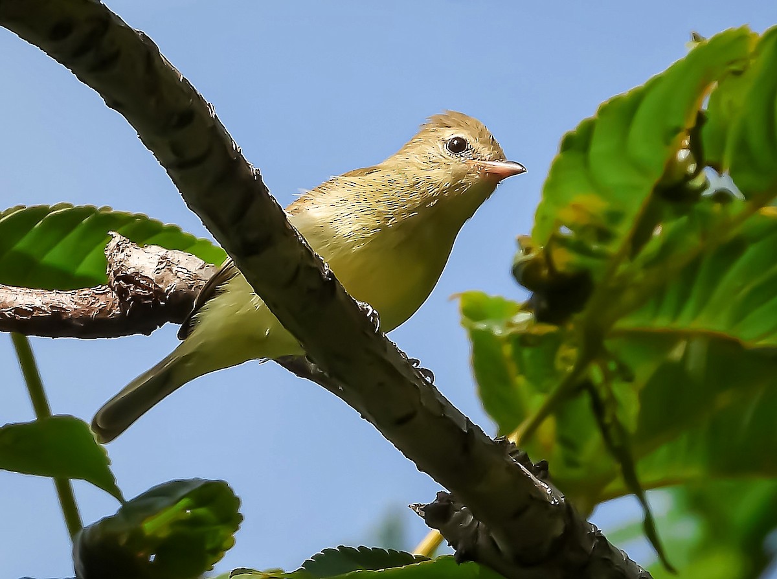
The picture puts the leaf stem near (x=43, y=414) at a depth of 0.264 metres.
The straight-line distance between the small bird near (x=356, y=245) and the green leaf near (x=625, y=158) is 0.066 metres.
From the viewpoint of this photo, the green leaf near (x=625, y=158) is 0.259 metres away.
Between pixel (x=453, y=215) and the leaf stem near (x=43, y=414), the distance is 0.108 metres.
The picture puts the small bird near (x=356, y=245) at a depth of 0.290 metres.
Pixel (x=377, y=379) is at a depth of 0.216 metres.
